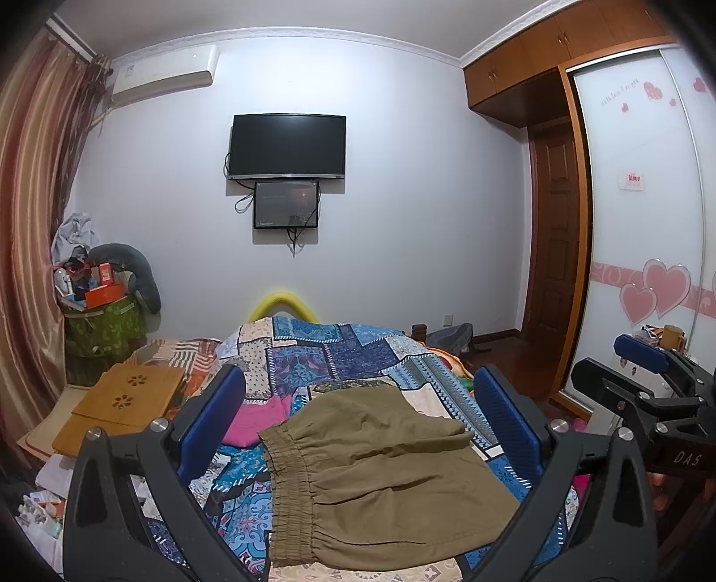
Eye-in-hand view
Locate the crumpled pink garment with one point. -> x=255, y=420
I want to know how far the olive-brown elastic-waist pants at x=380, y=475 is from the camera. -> approx. 0.33 m
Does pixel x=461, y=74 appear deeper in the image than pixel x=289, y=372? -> yes
